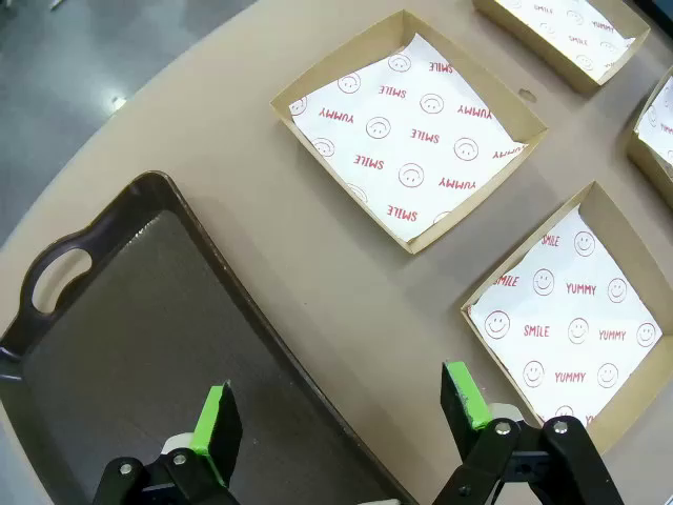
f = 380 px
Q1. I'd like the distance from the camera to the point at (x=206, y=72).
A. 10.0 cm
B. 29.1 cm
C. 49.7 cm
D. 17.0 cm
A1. B

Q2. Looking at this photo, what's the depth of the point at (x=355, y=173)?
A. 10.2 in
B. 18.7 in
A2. A

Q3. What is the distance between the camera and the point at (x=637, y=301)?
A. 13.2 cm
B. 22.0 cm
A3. B

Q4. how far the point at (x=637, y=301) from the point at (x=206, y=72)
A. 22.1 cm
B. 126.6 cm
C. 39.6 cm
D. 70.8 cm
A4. C

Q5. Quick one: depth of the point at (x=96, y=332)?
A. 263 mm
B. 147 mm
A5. A

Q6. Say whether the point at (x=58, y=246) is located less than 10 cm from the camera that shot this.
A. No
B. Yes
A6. A

